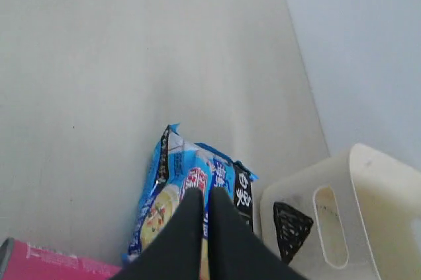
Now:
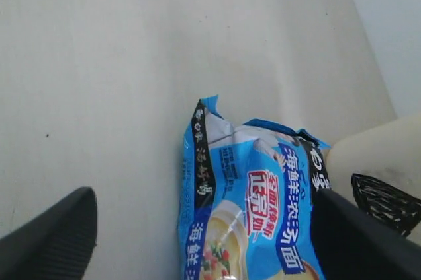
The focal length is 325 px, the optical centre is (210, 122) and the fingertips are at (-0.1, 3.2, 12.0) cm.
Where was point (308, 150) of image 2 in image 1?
[237, 171]
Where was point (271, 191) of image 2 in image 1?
[200, 181]
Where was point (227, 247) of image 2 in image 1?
[165, 207]
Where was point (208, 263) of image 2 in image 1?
[152, 214]
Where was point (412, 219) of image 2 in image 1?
[304, 233]
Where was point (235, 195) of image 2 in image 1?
[178, 182]
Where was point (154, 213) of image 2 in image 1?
[126, 190]
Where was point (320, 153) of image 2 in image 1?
[247, 178]
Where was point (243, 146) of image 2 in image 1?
[188, 153]
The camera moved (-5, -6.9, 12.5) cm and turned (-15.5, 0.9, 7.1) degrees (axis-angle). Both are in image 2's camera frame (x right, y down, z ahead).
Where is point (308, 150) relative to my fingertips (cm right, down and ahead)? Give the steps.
Match in image 1: (237, 171)
Lens distortion: small
Corrected for the turn = (237, 171) rotated by (15.5, -0.9, -7.1) degrees = (232, 79)
Parallax in x = 232 - 308 = -76 px
Pixels from centre = 232 - 210 = 22 px
Depth = (focal length * move right - pixels from centre * move ahead) / parallax = (325 * (-5) - 22 * 12.5) / (-76) = (-1625 - 275) / (-76) = -1900 / (-76) = 25.0 cm
Right of the camera = (x - centre x) * depth / focal length = (308 - 210) * 25.0 / 325 = 7.5 cm
Down from the camera = (y - centre y) * depth / focal length = (150 - 122) * 25.0 / 325 = 2.2 cm
From the fingertips = (right, down, depth) - fingertips = (7.5, 2.2, 25.0) - (-0.1, 3.2, 12.0) = (7.6, -1.0, 13.0) cm
Would closing now pinch that exact spot? no
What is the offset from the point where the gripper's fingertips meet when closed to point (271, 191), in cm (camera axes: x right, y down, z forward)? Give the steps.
Match in image 1: (200, 181)
Lens distortion: small
Corrected for the turn = (200, 181) rotated by (15.5, -0.9, -7.1) degrees = (197, 94)
Parallax in y = 94 - 191 = -97 px
Pixels from centre = 94 - 122 = -28 px
Depth = (focal length * move down - pixels from centre * move ahead) / parallax = (325 * (-6.9) - (-28) * 12.5) / (-97) = (-2242.5 - (-350)) / (-97) = -1892.5 / (-97) = 19.5 cm
Right of the camera = (x - centre x) * depth / focal length = (271 - 210) * 19.5 / 325 = 3.7 cm
Down from the camera = (y - centre y) * depth / focal length = (191 - 122) * 19.5 / 325 = 4.1 cm
From the fingertips = (right, down, depth) - fingertips = (3.7, 4.1, 19.5) - (-0.1, 3.2, 12.0) = (3.8, 0.9, 7.5) cm
Would closing now pinch that exact spot? no
